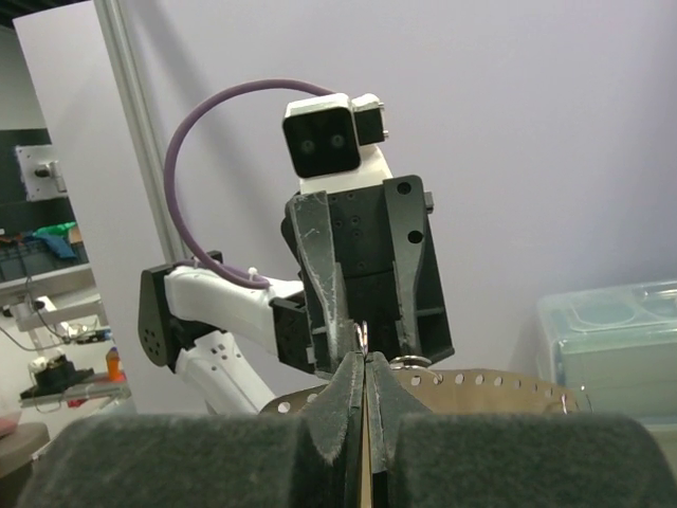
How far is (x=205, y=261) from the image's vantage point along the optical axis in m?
0.493

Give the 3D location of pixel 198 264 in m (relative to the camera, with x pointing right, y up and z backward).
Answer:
(-0.154, -0.011, -0.522)

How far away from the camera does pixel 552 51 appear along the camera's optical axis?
0.627 m

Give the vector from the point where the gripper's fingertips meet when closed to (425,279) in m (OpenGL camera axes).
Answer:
(0.039, 0.014, -0.102)

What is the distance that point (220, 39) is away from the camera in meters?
0.739

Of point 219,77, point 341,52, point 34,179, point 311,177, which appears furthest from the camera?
point 34,179

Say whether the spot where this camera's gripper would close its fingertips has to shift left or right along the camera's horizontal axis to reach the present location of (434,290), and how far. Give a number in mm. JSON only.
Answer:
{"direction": "right", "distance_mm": 44}

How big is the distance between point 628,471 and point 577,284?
73.0 cm

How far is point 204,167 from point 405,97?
1.172 feet

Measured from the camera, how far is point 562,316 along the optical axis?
570mm

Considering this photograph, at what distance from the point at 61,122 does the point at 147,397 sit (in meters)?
0.645

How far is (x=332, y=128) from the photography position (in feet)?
0.888

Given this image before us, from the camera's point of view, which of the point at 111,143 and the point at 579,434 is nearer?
the point at 579,434

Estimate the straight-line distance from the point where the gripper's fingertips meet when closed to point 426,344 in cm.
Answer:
10.6

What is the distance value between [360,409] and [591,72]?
0.696 m

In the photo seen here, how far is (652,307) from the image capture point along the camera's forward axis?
53.1 cm

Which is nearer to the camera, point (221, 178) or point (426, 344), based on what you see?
point (426, 344)

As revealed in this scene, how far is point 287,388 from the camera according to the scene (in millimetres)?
817

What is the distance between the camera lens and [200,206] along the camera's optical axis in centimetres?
81.6

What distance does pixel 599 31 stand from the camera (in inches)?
23.95

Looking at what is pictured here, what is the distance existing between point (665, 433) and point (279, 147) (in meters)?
0.648

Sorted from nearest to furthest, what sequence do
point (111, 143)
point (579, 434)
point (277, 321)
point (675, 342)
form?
point (579, 434)
point (277, 321)
point (675, 342)
point (111, 143)

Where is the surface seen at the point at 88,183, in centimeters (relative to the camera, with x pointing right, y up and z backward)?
(-54.5, 15.4, -104.1)

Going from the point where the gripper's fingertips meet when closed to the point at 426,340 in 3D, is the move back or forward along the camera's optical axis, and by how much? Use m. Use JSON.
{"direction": "forward", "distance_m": 0.097}

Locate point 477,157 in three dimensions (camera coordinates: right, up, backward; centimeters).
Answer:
(20.9, 14.5, -67.7)

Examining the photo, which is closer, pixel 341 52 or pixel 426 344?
pixel 426 344

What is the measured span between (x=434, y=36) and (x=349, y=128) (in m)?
0.480
